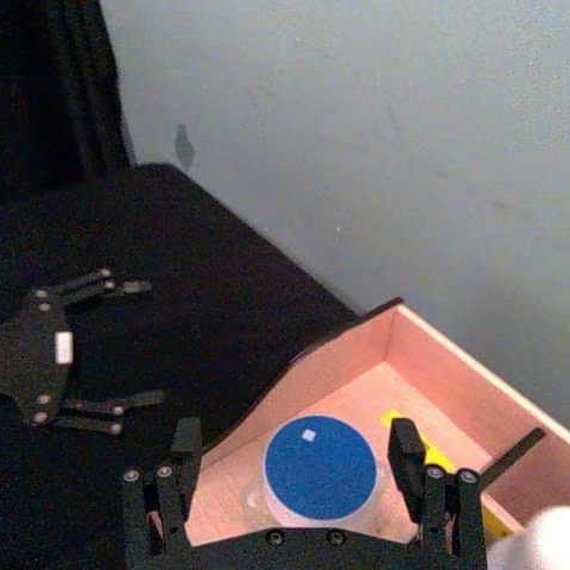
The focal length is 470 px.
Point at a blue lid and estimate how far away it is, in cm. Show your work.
Position in the image: (320, 466)
Edge pixels: (281, 429), (358, 506)
Span in pixels = √((358 − 281)² + (506 − 429)²) = 109 px
Actual span ≈ 5.0 cm
Distance = focal length × actual span / span in pixels = 470 × 5.0 / 109 = 21.6 cm
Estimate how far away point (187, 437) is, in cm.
14.9
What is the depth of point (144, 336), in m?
0.471
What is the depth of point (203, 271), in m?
0.552
